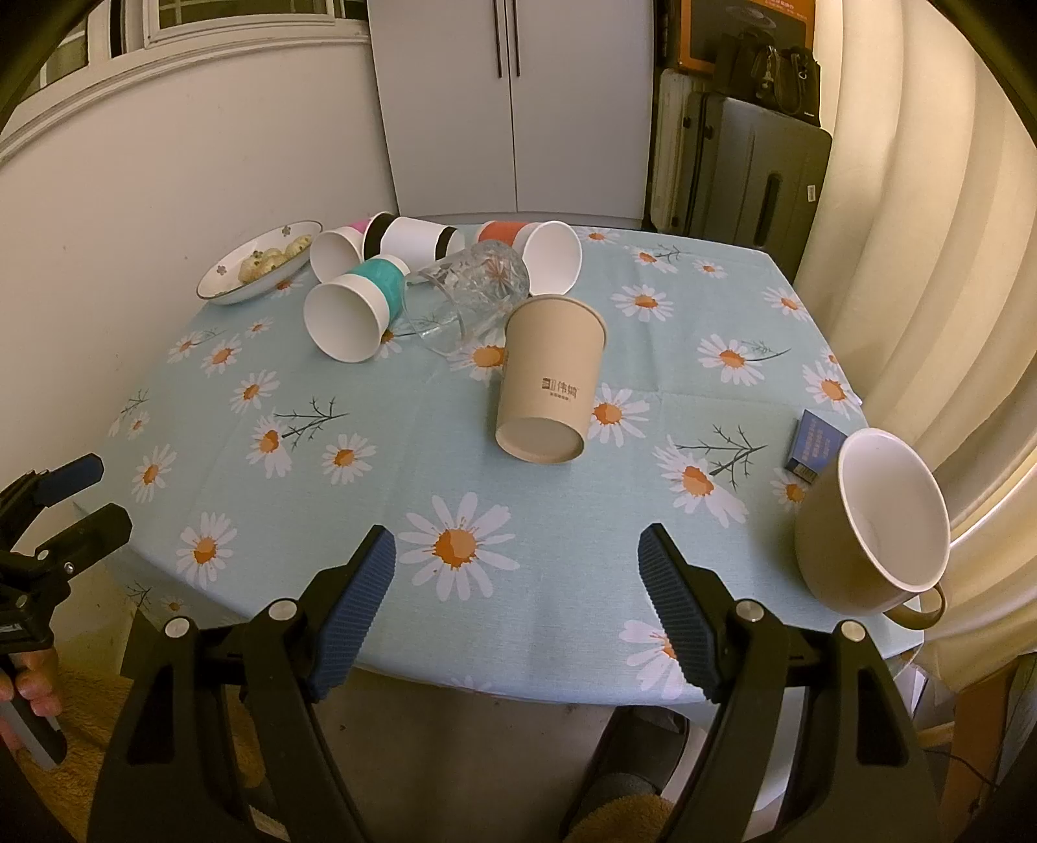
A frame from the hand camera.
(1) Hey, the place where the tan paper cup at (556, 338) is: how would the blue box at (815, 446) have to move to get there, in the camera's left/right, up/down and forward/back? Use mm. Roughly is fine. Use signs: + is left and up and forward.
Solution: 187, 63, 2
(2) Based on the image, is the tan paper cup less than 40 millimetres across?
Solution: No.
